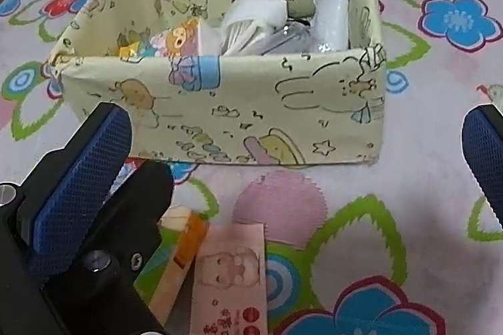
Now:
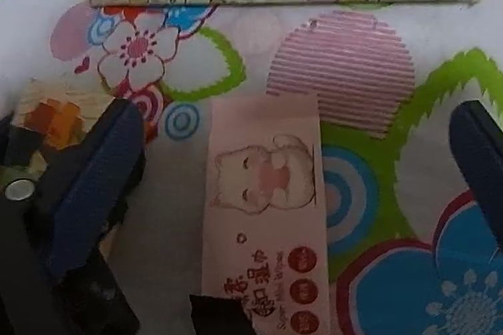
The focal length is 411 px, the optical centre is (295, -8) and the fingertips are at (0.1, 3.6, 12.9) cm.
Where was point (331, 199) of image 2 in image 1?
[270, 284]
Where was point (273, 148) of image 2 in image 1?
[235, 253]
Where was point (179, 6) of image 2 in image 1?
[174, 162]
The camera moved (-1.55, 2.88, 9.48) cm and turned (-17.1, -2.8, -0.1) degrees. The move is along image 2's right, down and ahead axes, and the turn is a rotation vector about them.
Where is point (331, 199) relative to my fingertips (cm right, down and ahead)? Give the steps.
In image 1: (270, 284)
Lens distortion: too large to triangulate
Depth ≈ 12.4 cm
Right of the camera ≈ 1.2 cm
Down from the camera ≈ 6.9 cm
From the fingertips = (right, down, depth) - fingertips = (1.2, 6.9, 12.4) - (0.1, 3.6, 12.9) = (1.1, 3.3, -0.5) cm
Between the fingers? no
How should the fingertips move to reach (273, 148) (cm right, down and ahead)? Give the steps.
In image 1: (235, 253)
Lens distortion: too large to triangulate
Depth ≈ 13.1 cm
Right of the camera ≈ -0.8 cm
Down from the camera ≈ 5.2 cm
From the fingertips = (right, down, depth) - fingertips = (-0.8, 5.2, 13.1) - (0.1, 3.6, 12.9) = (-0.9, 1.6, 0.2) cm
Between the fingers? maybe
